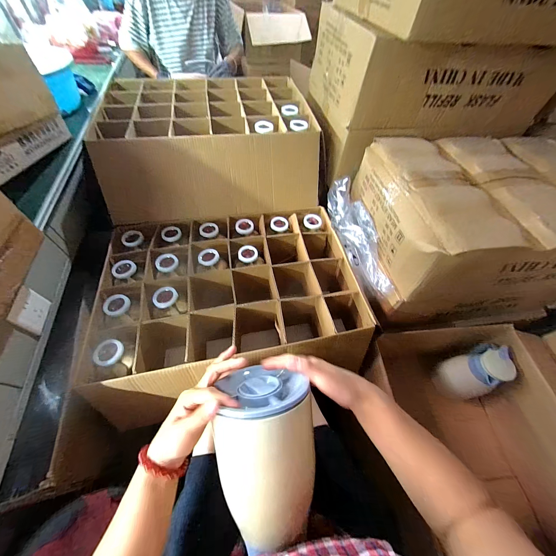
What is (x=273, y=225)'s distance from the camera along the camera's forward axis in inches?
30.86

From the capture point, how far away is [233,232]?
81.0cm

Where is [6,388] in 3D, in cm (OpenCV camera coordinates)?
(-48.9, 19.8, 44.2)

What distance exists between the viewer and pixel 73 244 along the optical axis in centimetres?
70.0

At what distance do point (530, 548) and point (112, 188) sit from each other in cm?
96.8

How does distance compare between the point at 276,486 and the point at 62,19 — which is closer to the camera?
the point at 276,486

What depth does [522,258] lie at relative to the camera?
0.556 meters

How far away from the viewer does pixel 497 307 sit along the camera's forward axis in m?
0.831

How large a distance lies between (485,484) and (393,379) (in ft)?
1.476

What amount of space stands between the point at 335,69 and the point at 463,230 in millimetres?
626

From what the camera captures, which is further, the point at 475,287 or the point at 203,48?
the point at 203,48

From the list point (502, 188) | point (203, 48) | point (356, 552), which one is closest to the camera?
point (356, 552)

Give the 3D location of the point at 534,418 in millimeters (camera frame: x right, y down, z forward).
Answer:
(772, 422, 739)

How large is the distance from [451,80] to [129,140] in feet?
2.919

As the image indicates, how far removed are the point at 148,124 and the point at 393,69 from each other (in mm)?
695

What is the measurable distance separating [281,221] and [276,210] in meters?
0.050

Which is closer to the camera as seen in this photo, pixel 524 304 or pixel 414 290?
pixel 414 290

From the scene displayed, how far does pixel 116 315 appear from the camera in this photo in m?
0.572

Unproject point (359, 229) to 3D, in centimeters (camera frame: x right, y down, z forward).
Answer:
(24.9, -14.6, 74.6)

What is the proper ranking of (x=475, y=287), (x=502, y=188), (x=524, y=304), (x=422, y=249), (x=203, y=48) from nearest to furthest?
1. (x=422, y=249)
2. (x=502, y=188)
3. (x=475, y=287)
4. (x=524, y=304)
5. (x=203, y=48)

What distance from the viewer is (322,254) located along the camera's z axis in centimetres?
85.7

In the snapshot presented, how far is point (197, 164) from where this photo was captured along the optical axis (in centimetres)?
71.3

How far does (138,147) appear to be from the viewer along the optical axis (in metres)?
0.658
